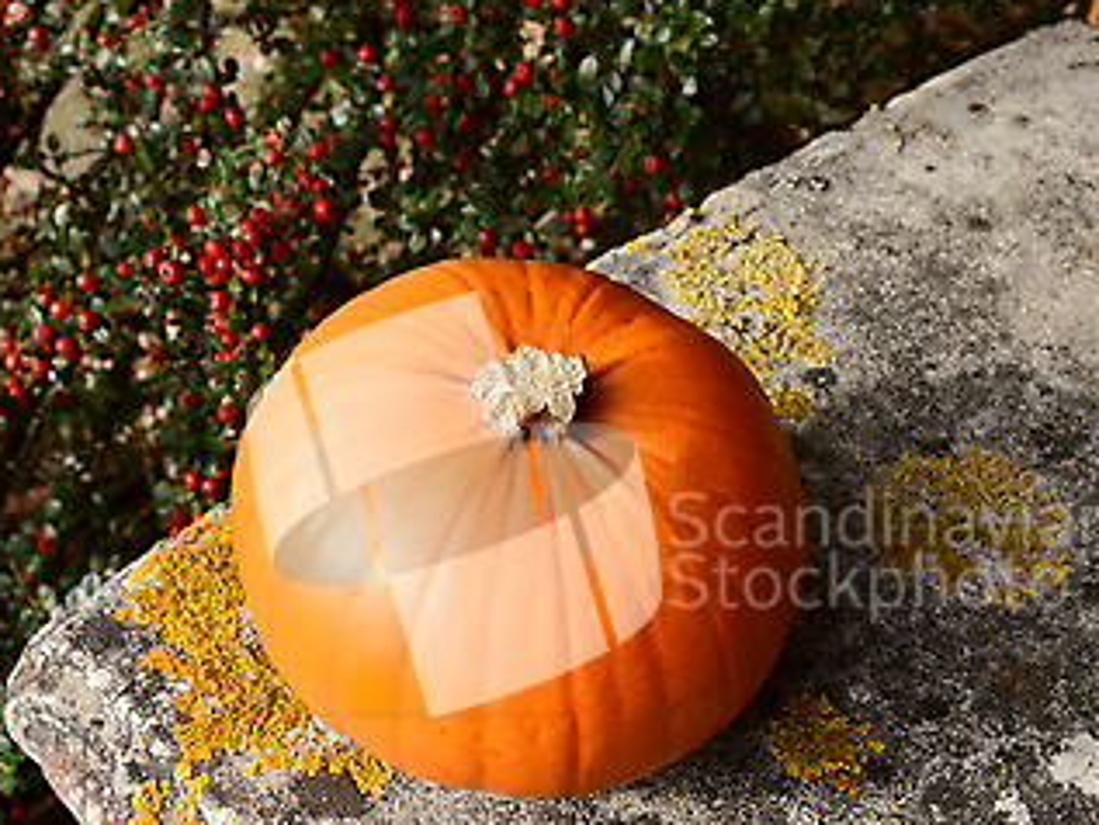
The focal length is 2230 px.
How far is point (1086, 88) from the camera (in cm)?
122.7
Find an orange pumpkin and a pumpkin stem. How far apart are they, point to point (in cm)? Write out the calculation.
Orange pumpkin: at (514, 525), depth: about 84.1 cm
Pumpkin stem: at (528, 389), depth: about 84.8 cm
Difference across the image: about 5.2 cm
Depth difference = 84.8 - 84.1 = 0.7 cm
Distance = sqrt(difference across the image^2 + depth difference^2) = sqrt(5.2^2 + 0.7^2) = 5.2 cm
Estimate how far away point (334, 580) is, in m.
0.847
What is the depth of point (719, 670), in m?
0.870
